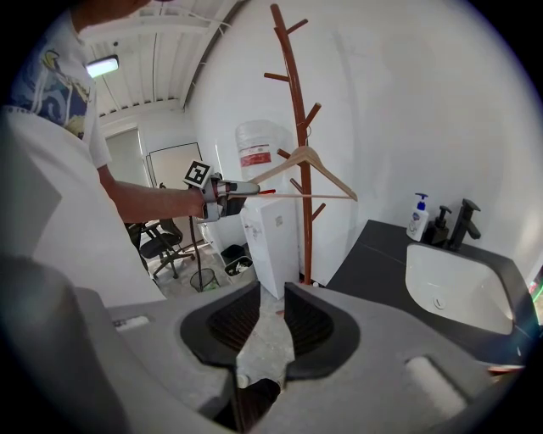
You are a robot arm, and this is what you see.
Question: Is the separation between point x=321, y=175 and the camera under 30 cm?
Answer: no

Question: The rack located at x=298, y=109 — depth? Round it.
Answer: 31 cm

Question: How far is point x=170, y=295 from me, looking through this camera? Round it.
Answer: 107 cm

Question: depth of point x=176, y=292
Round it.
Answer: 111 cm

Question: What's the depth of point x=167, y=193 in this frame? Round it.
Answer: 25 cm

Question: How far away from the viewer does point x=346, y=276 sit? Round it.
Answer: 29 cm

